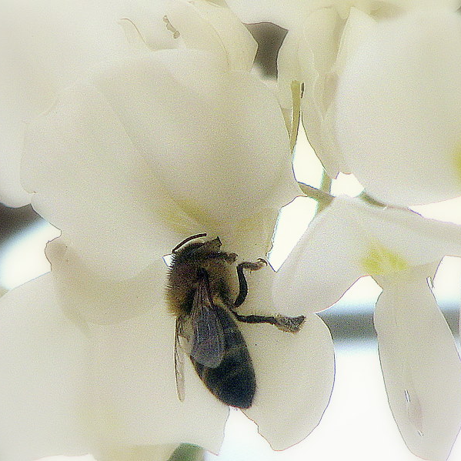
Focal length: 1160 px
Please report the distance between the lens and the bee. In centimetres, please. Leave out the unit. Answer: 9.1
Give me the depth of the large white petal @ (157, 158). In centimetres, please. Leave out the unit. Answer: 7.7
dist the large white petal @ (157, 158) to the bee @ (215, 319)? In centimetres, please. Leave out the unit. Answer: 1.9
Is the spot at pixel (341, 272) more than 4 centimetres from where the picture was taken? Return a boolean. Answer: true
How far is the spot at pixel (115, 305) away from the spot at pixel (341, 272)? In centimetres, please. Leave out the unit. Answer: 1.6
